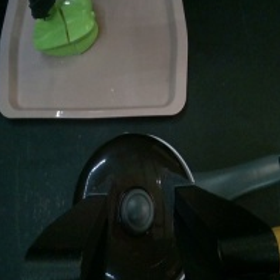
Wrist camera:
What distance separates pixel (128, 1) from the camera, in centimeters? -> around 28.6 cm
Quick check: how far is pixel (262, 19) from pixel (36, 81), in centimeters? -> around 28.6 cm
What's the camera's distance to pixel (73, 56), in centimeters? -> around 26.9 cm
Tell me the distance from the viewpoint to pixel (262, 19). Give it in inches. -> around 11.2 in
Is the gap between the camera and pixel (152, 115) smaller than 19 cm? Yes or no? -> no
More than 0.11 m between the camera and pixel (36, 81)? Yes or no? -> yes
